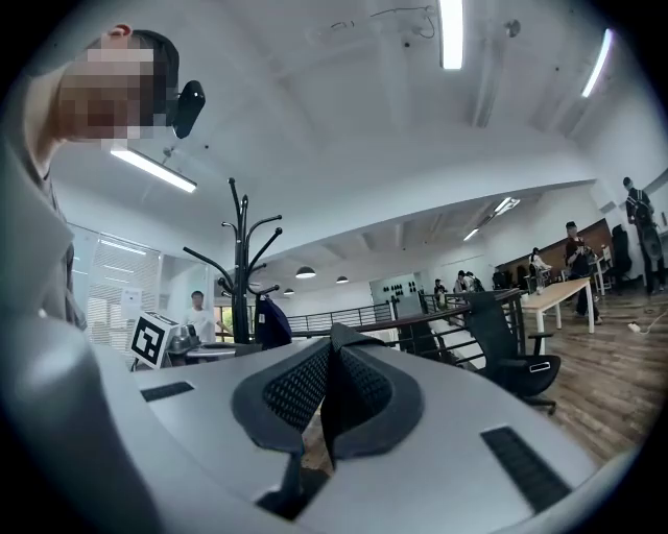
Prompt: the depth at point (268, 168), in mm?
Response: 2346 mm

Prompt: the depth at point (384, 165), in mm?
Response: 1954 mm

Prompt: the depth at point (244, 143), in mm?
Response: 1871 mm

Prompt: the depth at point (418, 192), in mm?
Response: 1728 mm

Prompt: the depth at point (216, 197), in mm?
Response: 2543 mm

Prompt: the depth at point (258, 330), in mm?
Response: 512 mm

